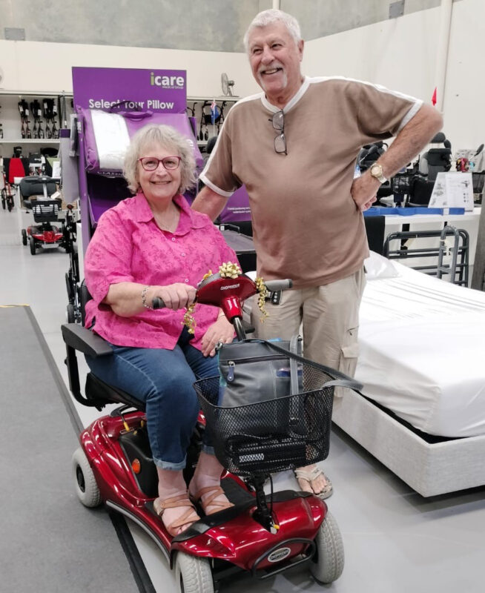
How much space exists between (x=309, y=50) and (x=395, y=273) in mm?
8793

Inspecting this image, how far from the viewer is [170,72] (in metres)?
4.03

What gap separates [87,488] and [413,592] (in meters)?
1.24

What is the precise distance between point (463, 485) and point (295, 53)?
1.78 metres

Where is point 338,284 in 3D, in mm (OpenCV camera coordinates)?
(370, -47, 2275)

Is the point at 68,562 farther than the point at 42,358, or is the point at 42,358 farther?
the point at 42,358

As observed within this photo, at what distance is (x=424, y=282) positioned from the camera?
3959mm

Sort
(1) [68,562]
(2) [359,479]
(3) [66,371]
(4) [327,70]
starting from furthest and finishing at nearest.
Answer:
(4) [327,70], (3) [66,371], (2) [359,479], (1) [68,562]

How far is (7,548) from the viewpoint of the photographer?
83.4 inches

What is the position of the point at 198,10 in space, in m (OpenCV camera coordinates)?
(-0.97, -6.30, 13.02)

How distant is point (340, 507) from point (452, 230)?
9.67ft

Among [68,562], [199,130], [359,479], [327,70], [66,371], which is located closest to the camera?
[68,562]

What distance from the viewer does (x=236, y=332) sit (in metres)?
1.70

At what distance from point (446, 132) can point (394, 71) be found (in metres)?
1.61

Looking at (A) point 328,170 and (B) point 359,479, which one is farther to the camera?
(B) point 359,479

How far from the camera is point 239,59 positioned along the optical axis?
13.6m

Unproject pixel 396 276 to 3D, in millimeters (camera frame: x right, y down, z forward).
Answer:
(1068, -136, 4102)

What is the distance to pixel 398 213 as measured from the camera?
5043 mm

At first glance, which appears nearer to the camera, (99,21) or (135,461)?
(135,461)

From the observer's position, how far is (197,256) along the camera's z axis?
214 cm

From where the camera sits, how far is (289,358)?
5.34 feet

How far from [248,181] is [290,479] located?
4.35 feet

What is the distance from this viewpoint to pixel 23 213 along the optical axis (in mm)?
8547
